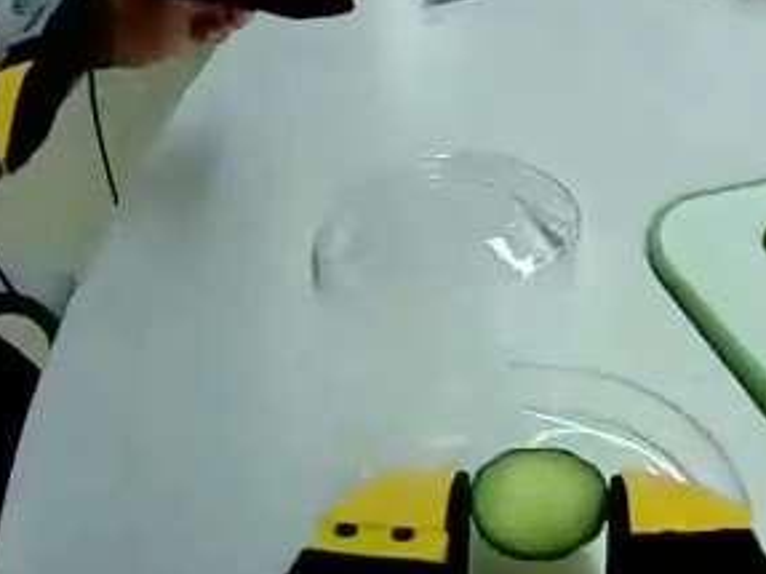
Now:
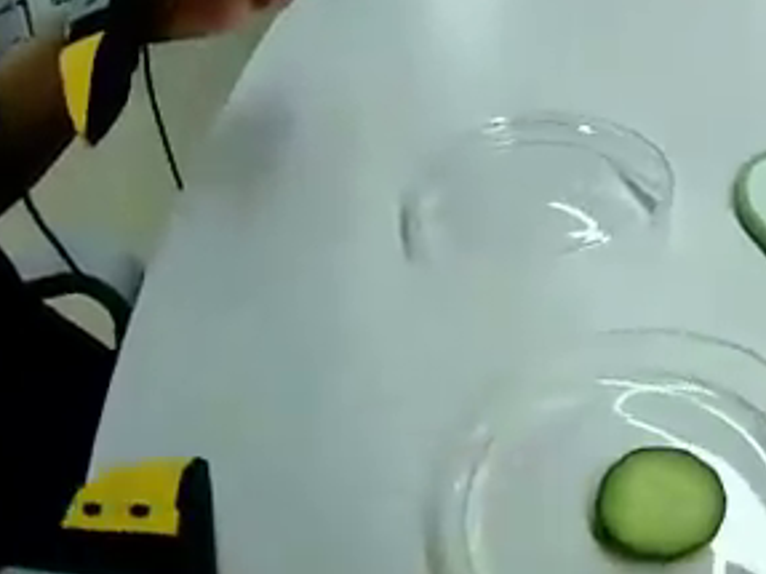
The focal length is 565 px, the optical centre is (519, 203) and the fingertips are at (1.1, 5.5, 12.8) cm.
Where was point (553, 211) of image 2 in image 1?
[459, 249]
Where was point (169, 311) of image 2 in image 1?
[92, 334]
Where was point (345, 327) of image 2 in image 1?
[251, 358]
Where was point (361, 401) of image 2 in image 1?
[260, 430]
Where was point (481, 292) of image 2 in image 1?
[382, 328]
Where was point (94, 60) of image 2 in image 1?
[20, 89]
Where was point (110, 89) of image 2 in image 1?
[33, 120]
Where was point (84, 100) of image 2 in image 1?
[6, 129]
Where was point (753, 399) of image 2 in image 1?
[652, 439]
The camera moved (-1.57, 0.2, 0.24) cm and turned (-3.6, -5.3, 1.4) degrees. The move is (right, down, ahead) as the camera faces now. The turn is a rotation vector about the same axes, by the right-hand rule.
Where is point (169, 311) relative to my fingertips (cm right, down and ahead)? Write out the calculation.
Same point in image 1: (92, 334)
Lens distortion: too large to triangulate
Depth by eye ≈ 19.2 cm
Right of the camera ≈ -14.0 cm
Down from the camera ≈ 4.3 cm
From the fingertips = (right, down, depth) − fingertips = (-14.0, 4.3, 19.2) − (1.1, 5.5, 12.8) = (-15.1, -1.2, 6.4) cm
Would closing now pinch that exact spot? no
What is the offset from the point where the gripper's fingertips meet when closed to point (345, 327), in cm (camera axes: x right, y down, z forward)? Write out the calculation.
Same point in image 1: (251, 358)
Lens distortion: too large to triangulate
Depth by eye ≈ 18.5 cm
Right of the camera ≈ -6.0 cm
Down from the camera ≈ 4.3 cm
From the fingertips = (right, down, depth) − fingertips = (-6.0, 4.3, 18.5) − (1.1, 5.5, 12.8) = (-7.1, -1.2, 5.7) cm
Would closing now pinch that exact spot? no
